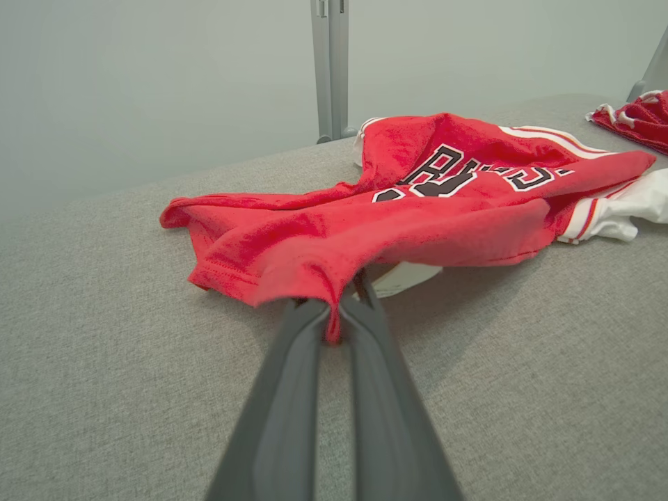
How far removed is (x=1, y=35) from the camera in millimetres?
440

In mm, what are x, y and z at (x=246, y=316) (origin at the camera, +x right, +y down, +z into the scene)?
(-61, 46, 236)

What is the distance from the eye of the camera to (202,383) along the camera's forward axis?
204 mm

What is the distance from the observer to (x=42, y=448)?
17.8 centimetres

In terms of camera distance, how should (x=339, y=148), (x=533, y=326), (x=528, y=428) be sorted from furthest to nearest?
1. (x=339, y=148)
2. (x=533, y=326)
3. (x=528, y=428)

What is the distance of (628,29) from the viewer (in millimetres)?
876

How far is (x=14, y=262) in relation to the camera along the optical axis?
11.27 inches

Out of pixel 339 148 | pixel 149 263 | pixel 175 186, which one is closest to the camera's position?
pixel 149 263

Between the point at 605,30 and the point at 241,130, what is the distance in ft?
3.169

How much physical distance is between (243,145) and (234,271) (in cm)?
54.0

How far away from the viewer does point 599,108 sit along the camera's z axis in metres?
0.451

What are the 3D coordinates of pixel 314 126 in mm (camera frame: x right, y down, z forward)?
(-42, -272, 729)

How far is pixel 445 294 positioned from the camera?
0.810ft

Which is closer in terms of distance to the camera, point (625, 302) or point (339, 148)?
point (625, 302)

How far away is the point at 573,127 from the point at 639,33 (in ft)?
2.650

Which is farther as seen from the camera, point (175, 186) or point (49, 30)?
point (49, 30)

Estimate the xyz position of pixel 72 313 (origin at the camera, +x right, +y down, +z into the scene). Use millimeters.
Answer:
(-195, 47, 241)

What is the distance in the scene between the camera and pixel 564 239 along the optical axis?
0.277 m

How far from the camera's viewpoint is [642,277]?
26.0 cm

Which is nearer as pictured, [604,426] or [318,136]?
[604,426]

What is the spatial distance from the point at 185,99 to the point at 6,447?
57.9 centimetres

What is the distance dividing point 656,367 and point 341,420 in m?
0.202

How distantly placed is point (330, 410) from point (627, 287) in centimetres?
23.6
